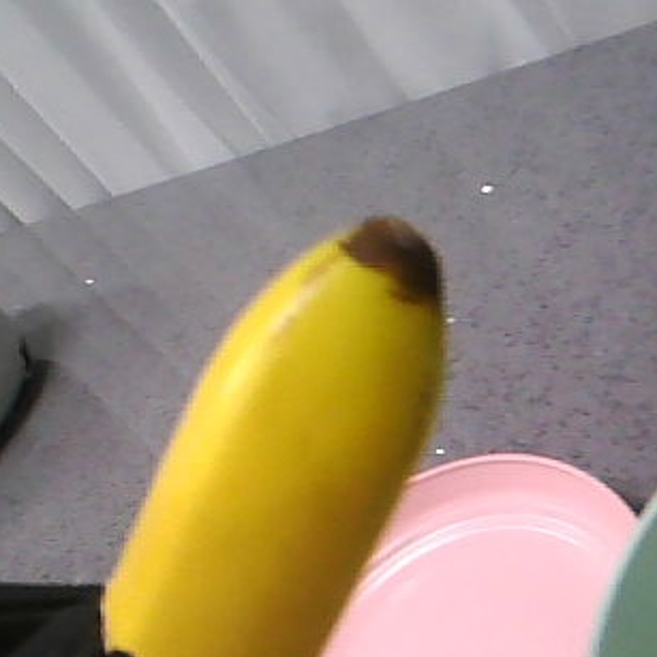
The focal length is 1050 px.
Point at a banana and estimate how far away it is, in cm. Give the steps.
Pixel: (307, 422)
Opposite edges: (170, 445), (374, 544)
Size in the image = sqrt((374 - 170)^2 + (544 - 445)^2) = 227 px
Real size ≈ 3.7 cm
Depth = focal length * real size / size in the image = 1050 * 3.7 / 227 = 17.1 cm
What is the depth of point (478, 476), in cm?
45.8
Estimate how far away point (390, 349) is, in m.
0.155
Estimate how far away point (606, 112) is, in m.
0.651
